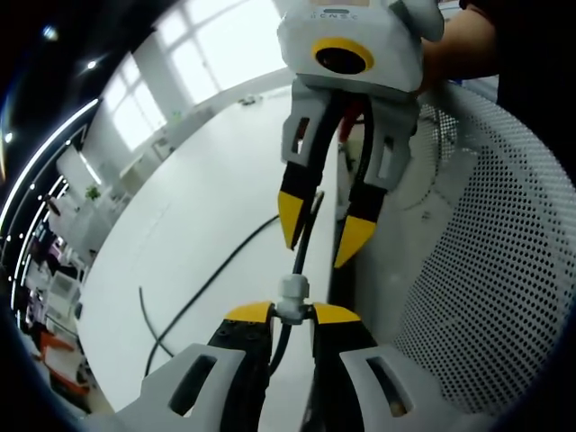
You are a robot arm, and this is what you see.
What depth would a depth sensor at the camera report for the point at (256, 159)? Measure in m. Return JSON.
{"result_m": 0.565}
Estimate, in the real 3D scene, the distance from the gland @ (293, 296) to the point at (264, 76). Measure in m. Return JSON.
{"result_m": 2.462}
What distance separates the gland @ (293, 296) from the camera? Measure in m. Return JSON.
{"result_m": 0.114}
